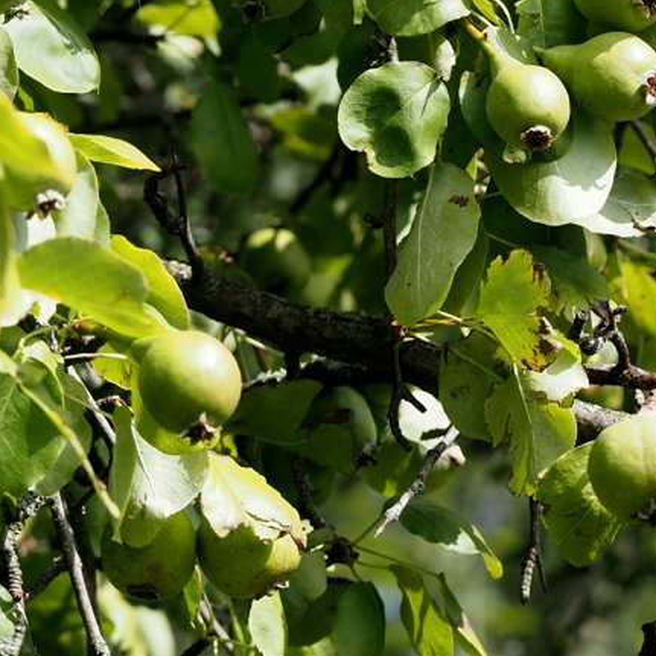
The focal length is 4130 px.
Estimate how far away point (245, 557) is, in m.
1.280
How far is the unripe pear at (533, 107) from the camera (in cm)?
124.6
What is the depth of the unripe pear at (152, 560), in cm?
128.5
